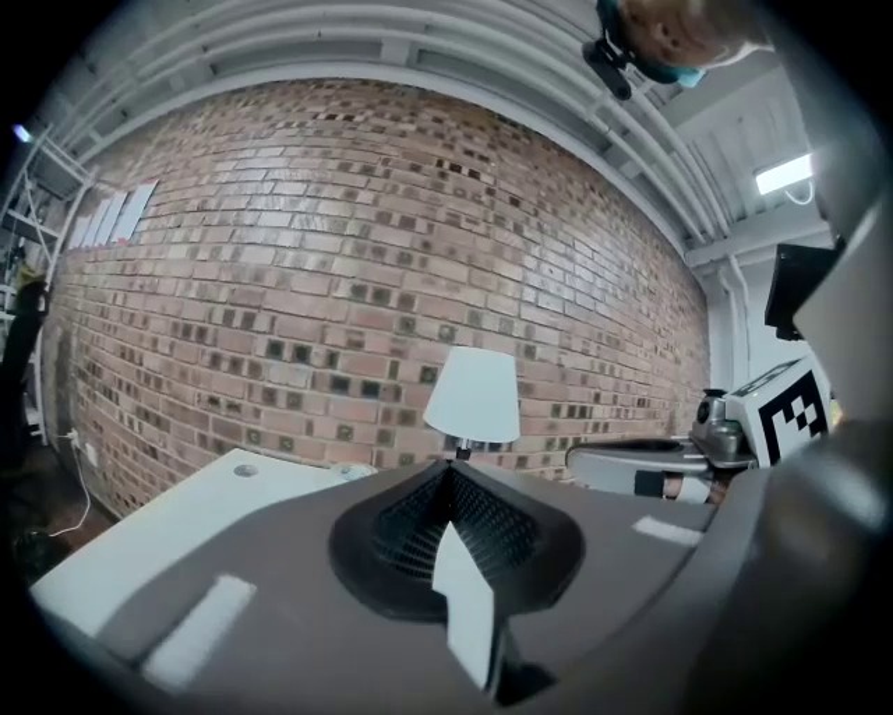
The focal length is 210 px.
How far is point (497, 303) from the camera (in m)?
0.608
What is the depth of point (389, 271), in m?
0.528
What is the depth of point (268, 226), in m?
0.438
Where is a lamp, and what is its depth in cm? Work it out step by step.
Location: (472, 405)
Opposite edges: (467, 349), (473, 441)
Size in pixels = √((473 - 467)² + (441 - 349)²) = 92 px
Real size ≈ 17.0 cm
Depth = focal length · real size / size in pixels = 210 · 17.0 / 92 = 38.8 cm
